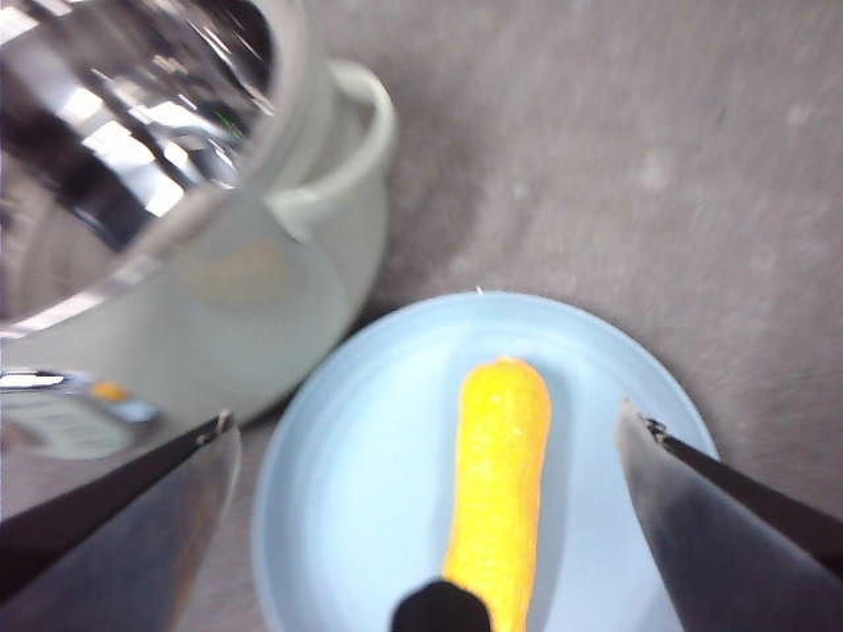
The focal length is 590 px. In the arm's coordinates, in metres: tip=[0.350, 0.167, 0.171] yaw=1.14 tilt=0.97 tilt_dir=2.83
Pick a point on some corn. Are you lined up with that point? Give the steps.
Corn: pixel (499, 481)
Going straight down, the gripper lands at: (481, 549)
Error right in the picture ≈ 0.009 m
Error up in the picture ≈ 0.025 m
Picture right, in the arm's axes = (cos(yaw), sin(yaw)) = (cos(1.14), sin(1.14)) = (0.418, 0.909)
Picture up, in the arm's axes = (-sin(yaw), cos(yaw)) = (-0.909, 0.418)
Move = error right · picture right + error up · picture up = 0.009 · (0.418, 0.909) + 0.025 · (-0.909, 0.418) = (-0.019, 0.019) m
New position = tip + move = (0.350, 0.167) + (-0.019, 0.019) = (0.331, 0.186) m
Distance to move = √((-0.019)² + 0.019²) = 0.027 m
Lined up (within 0.02 m)? 0.027 ≥ 0.02, so no
